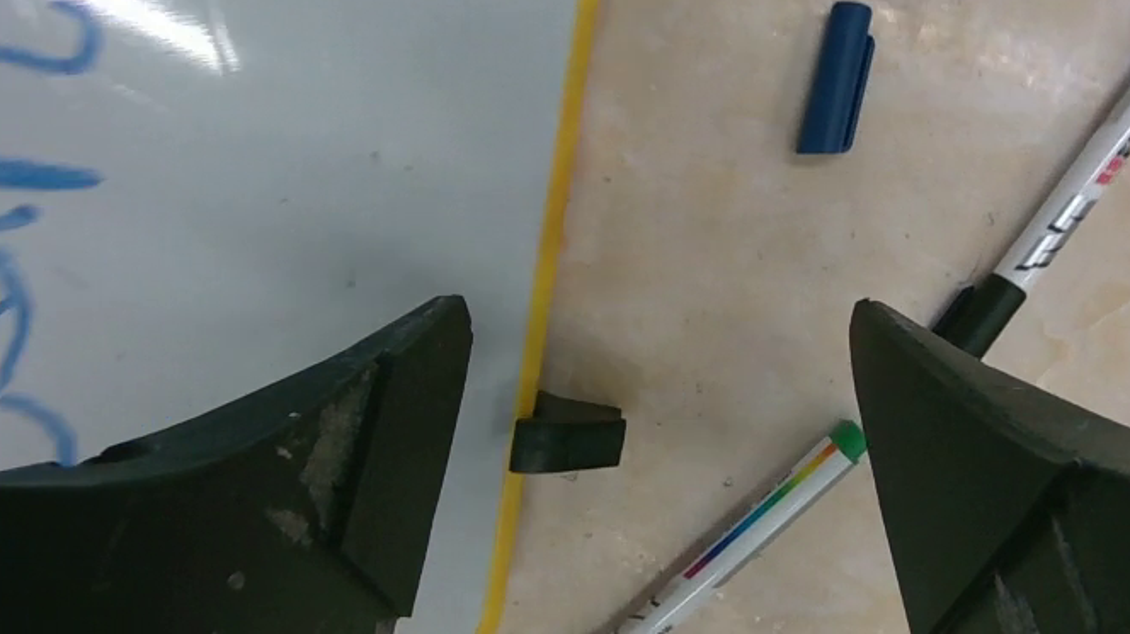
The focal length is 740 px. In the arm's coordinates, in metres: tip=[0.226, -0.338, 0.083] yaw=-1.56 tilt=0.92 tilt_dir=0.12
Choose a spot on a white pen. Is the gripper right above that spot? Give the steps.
White pen: pixel (984, 306)
Where the gripper would land: (681, 303)
Gap right in the image ~ 0.080 m
Gap up in the image ~ 0.001 m
Image right, in the arm's axes = (cos(yaw), sin(yaw)) = (cos(-1.56), sin(-1.56)) = (0.011, -1.000)
Image up, in the arm's axes = (-sin(yaw), cos(yaw)) = (1.000, 0.011)
Move = gap right * image right + gap up * image up = 0.080 * (0.011, -1.000) + 0.001 * (1.000, 0.011) = (0.002, -0.080) m
Goal = tip + move = (0.226, -0.338) + (0.002, -0.080) = (0.228, -0.418) m
Length of the move = sqrt(0.002**2 + (-0.080)**2) = 0.080 m
Lined up (within 0.02 m)? 0.080 >= 0.02, so no
